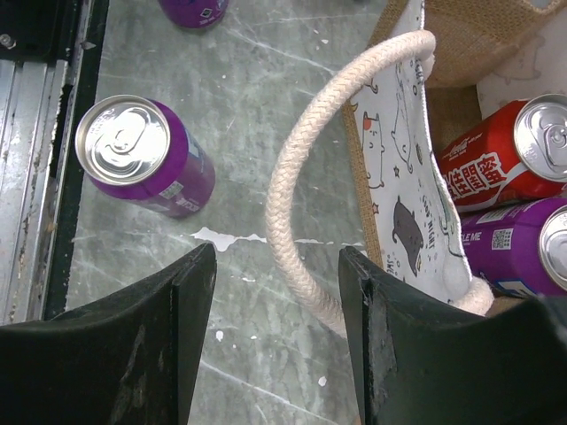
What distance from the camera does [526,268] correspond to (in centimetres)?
20.1

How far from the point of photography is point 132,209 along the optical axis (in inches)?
12.07

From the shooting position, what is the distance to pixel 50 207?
0.311m

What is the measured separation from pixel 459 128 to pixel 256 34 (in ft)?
0.688

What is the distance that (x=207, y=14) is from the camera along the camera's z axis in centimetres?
31.0

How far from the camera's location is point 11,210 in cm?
30.4

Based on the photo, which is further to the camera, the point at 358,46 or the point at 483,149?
the point at 358,46

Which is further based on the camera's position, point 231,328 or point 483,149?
point 231,328

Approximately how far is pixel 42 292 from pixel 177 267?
10.43 inches

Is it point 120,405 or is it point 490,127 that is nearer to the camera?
point 120,405

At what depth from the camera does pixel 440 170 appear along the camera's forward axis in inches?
11.17

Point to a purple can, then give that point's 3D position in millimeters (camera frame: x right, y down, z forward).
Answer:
(523,243), at (137, 20, 203)

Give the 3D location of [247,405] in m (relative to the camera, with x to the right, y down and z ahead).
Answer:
(-0.035, 0.163, 0.287)

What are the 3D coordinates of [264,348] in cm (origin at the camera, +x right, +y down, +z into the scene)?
(-2.2, 11.7, 29.3)

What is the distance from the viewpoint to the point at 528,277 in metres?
0.202

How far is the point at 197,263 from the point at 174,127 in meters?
0.114

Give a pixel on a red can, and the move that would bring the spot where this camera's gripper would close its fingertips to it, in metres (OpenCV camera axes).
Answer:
(496, 156), offset (0.130, -0.050, 0.063)

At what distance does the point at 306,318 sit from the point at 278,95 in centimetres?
20.3

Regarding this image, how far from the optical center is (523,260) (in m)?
0.203
